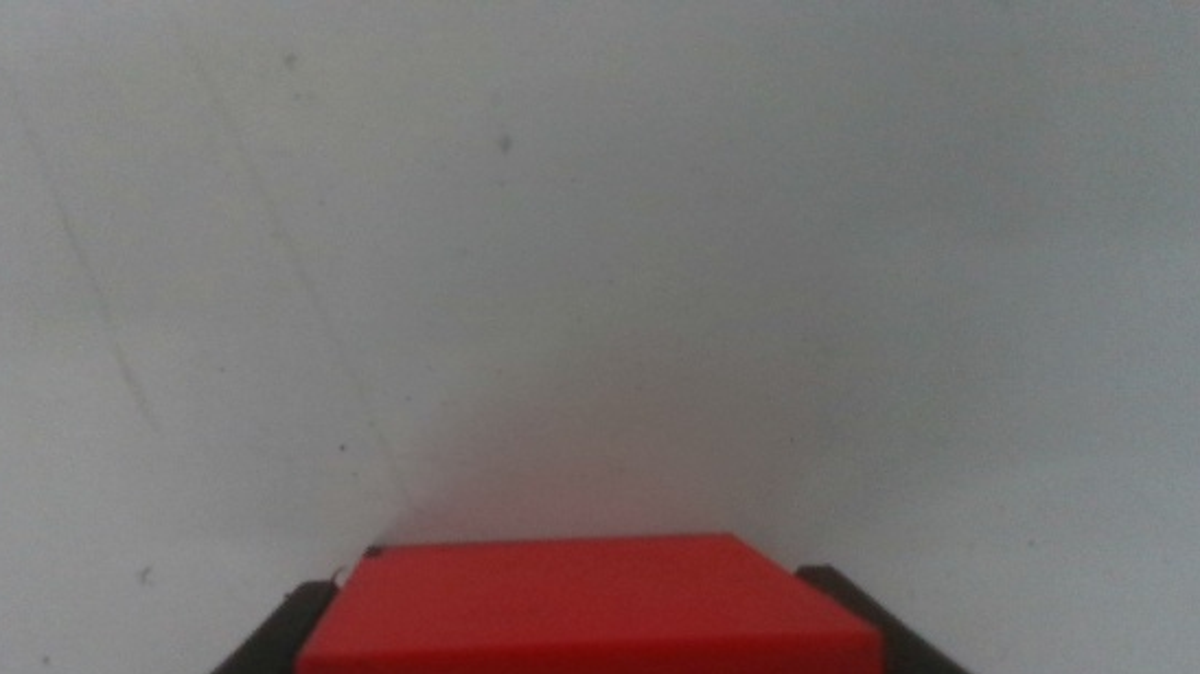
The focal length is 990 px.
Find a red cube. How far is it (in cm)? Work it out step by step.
Location: (572, 664)
Endpoints: (298, 660), (881, 660)
Span in pixels = 881 - 298 = 583 px
Actual span ~ 5.3 cm
Depth = focal length * actual span / span in pixels = 990 * 5.3 / 583 = 9.0 cm
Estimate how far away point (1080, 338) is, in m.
0.136
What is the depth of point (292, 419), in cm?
12.9
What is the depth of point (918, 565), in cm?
13.6
